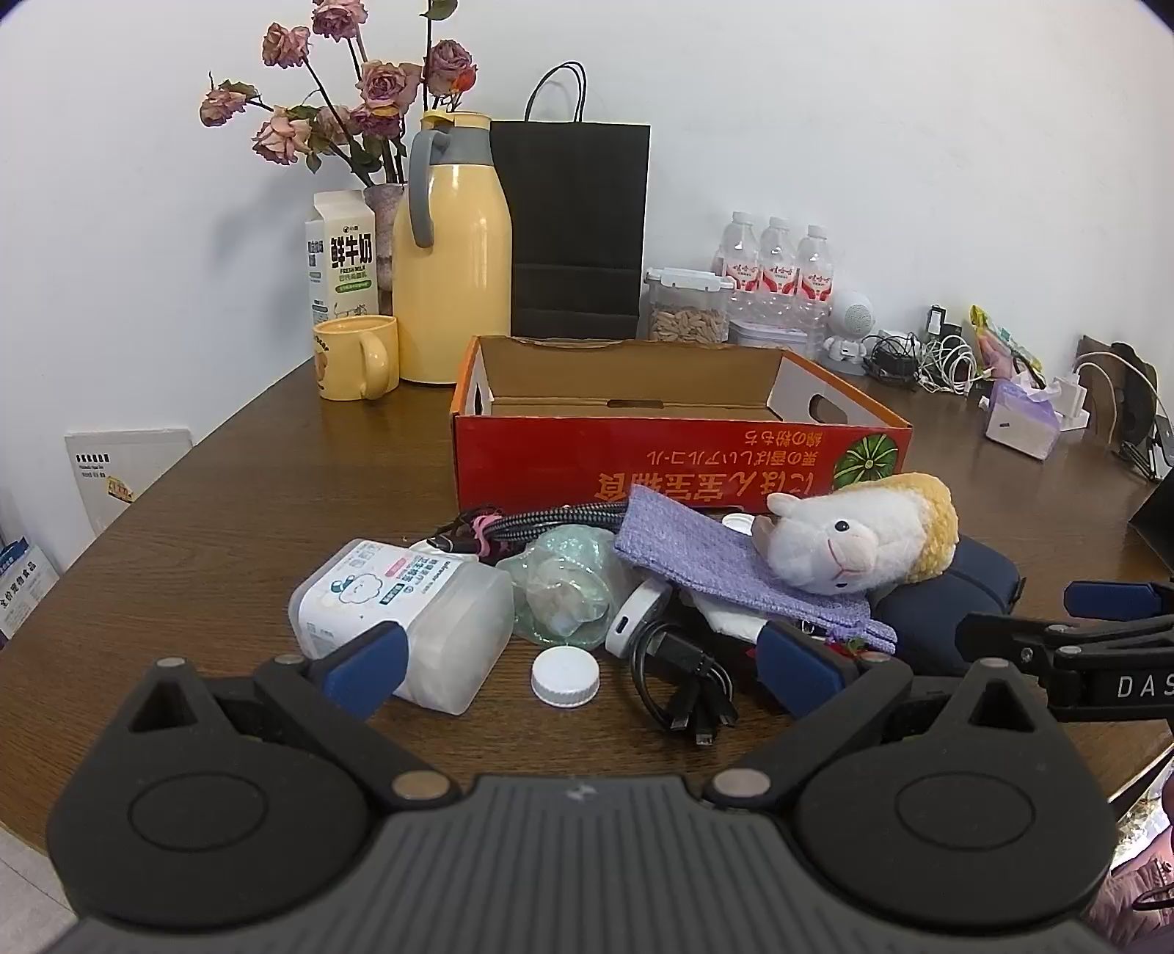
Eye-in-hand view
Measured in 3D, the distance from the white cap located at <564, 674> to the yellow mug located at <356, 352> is 43 cm.
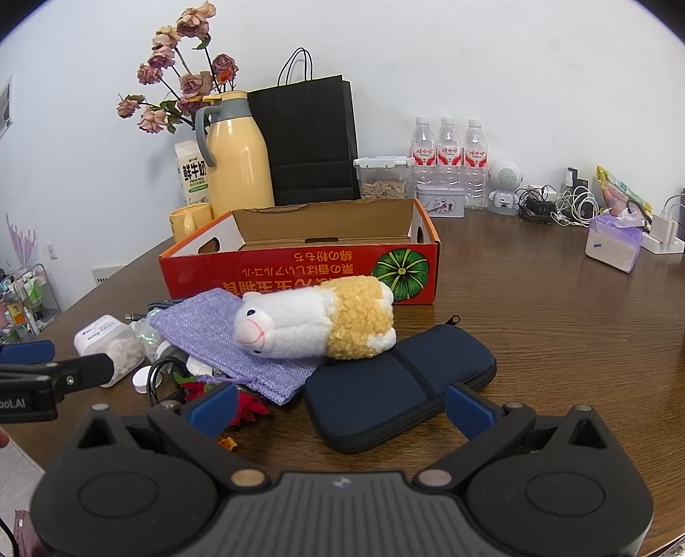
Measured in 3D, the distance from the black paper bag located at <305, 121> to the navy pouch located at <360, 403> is 65 cm.
